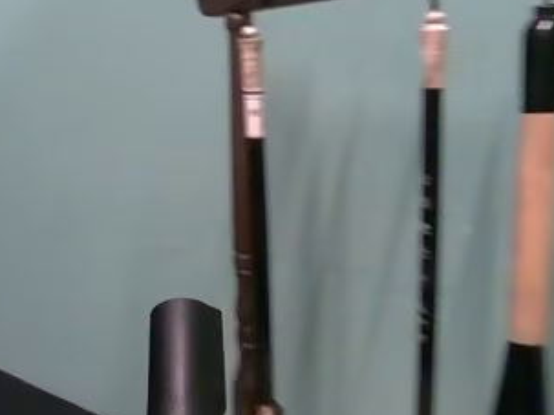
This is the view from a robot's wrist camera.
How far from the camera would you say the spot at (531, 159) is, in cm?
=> 26.6 centimetres.
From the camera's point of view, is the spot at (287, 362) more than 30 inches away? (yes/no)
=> No.
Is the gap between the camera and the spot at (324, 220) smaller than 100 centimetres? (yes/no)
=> Yes.
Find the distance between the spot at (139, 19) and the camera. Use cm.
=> 55.4 centimetres.
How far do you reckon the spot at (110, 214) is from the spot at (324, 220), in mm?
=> 217 millimetres.
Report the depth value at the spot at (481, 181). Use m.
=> 0.415 metres.
